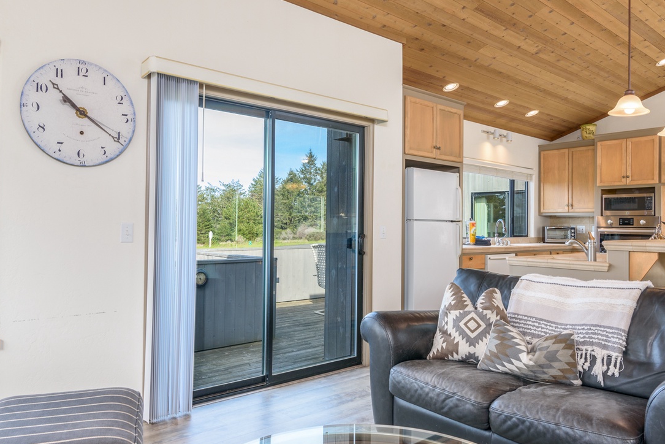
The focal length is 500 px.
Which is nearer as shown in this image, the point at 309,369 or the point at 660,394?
the point at 660,394

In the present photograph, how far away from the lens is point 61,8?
107 inches

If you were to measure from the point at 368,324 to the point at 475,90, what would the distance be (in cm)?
373

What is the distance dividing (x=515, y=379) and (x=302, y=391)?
1.68 metres

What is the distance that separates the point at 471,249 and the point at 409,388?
304cm

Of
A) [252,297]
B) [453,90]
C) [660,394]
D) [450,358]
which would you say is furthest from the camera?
[453,90]

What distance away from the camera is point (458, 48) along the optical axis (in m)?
4.62

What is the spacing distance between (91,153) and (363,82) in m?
2.22

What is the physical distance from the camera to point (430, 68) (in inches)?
193

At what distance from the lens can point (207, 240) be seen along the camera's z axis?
10.8ft

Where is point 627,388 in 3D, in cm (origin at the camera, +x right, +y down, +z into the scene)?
(126, 71, 209)

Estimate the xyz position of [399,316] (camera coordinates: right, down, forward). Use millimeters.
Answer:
(367, 508, 2686)

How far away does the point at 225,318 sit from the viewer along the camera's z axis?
344cm

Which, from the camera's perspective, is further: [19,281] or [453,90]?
[453,90]

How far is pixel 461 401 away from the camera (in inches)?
82.6

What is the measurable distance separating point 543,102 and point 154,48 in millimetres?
4900

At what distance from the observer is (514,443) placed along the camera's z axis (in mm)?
1938

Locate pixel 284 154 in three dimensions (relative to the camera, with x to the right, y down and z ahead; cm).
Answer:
(-35, -49, 367)

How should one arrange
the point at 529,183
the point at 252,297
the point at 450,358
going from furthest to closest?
the point at 529,183 → the point at 252,297 → the point at 450,358

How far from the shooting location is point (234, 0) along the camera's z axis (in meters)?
3.35

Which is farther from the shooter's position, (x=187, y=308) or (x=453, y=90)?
(x=453, y=90)

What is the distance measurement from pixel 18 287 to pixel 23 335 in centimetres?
25

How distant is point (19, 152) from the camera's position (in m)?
2.58
